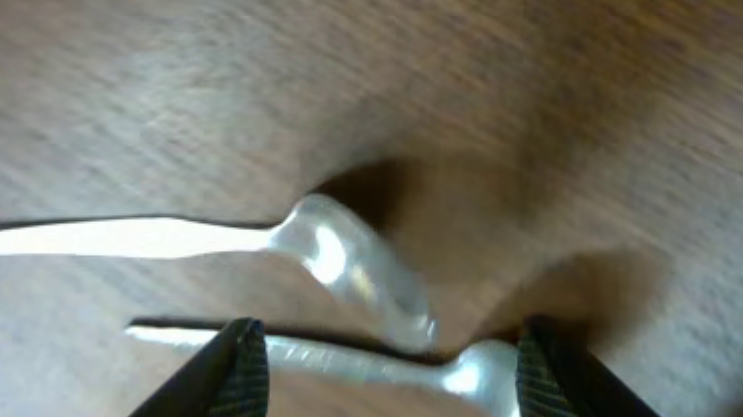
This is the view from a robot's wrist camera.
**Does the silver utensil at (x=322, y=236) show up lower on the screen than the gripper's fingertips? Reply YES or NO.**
NO

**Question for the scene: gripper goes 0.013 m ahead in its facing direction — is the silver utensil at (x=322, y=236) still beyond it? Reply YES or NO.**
YES

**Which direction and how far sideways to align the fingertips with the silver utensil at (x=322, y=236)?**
left: 1.4 cm

